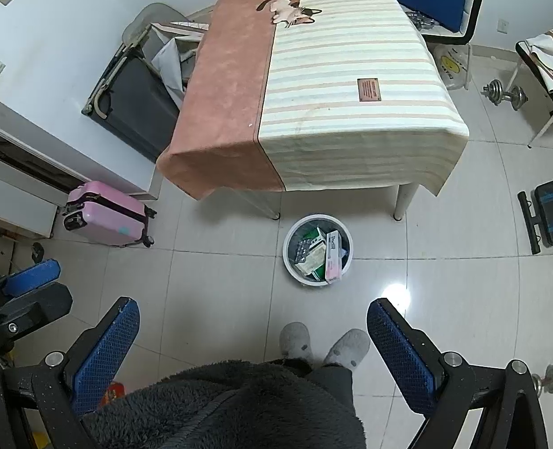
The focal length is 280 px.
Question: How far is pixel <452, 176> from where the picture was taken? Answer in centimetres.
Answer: 110.4

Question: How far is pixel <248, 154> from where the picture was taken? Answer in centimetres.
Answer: 65.0

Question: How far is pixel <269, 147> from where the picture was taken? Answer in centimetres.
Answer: 61.7

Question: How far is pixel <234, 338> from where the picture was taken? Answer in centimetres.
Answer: 118.8

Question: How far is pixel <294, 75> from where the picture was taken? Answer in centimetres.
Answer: 61.7

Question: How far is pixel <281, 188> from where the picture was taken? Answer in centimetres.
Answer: 81.6

